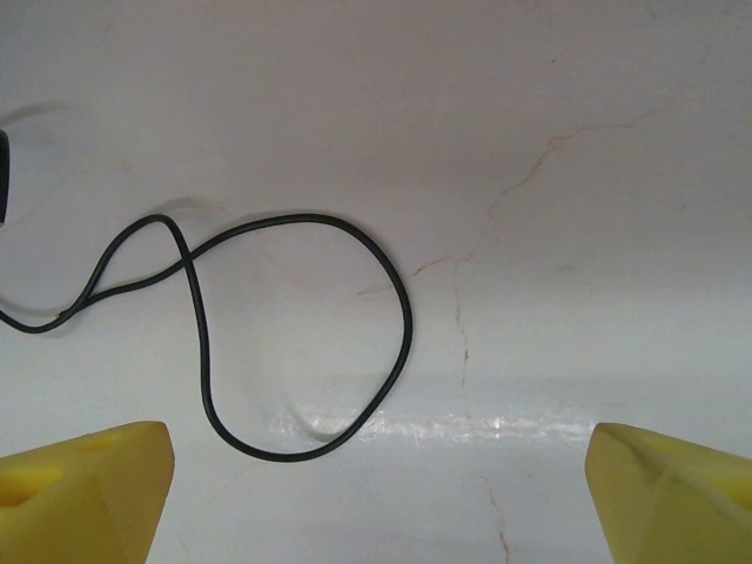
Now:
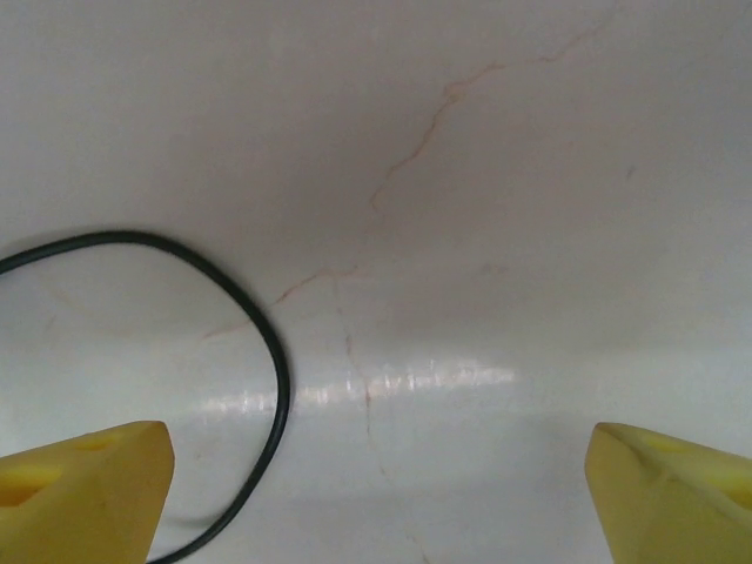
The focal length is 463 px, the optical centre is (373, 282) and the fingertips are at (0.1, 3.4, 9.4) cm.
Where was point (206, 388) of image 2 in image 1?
[351, 332]
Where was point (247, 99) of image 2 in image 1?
[416, 138]
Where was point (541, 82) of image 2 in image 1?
[619, 141]
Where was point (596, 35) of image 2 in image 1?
[661, 112]
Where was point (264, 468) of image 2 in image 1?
[381, 399]
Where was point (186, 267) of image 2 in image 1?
[356, 243]
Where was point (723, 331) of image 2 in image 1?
out of view
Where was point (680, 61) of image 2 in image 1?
[724, 133]
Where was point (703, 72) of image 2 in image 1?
[741, 141]
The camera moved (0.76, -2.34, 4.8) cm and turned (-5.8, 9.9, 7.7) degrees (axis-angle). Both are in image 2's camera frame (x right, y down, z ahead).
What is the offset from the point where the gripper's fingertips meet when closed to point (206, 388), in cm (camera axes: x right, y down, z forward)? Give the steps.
Same point in image 1: (351, 332)
Lens distortion: small
Without the rotation = (351, 332) rotated by (5.8, -9.9, -7.7) degrees = (274, 294)
Shift in y = 294 - 388 = -94 px
Pixels from centre = 294 - 282 = 12 px
Depth = (focal length * move down - pixels from centre * move ahead) / shift = (463 * (-2.34) - 12 * 4.8) / (-94) = (-1083.42 - 57.6) / (-94) = -1141.02 / (-94) = 12.1 cm
Right of the camera = (x - centre x) * depth / focal length = (206 - 373) * 12.1 / 463 = -4.4 cm
Down from the camera = (y - centre y) * depth / focal length = (388 - 282) * 12.1 / 463 = 2.8 cm
From the fingertips = (right, down, depth) - fingertips = (-4.4, 2.8, 12.1) - (0.1, 3.4, 9.4) = (-4.5, -0.6, 2.7) cm
If I closed now, would that point be between the fingertips? no
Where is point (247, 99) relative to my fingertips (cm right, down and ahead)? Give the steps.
Same point in image 1: (416, 138)
Lens distortion: small
Without the rotation = (416, 138) rotated by (5.8, -9.9, -7.7) degrees = (312, 85)
Shift in x = 312 - 247 = 65 px
Pixels from centre = 312 - 373 = -61 px
Depth = (focal length * move right - pixels from centre * move ahead) / shift = (463 * 0.76 - (-61) * 4.8) / 65 = (351.88 - (-292.8)) / 65 = 644.68 / 65 = 9.9 cm
Right of the camera = (x - centre x) * depth / focal length = (247 - 373) * 9.9 / 463 = -2.7 cm
Down from the camera = (y - centre y) * depth / focal length = (99 - 282) * 9.9 / 463 = -3.9 cm
From the fingertips = (right, down, depth) - fingertips = (-2.7, -3.9, 9.9) - (0.1, 3.4, 9.4) = (-2.8, -7.3, 0.5) cm
If I closed now, would that point be between the fingertips? no
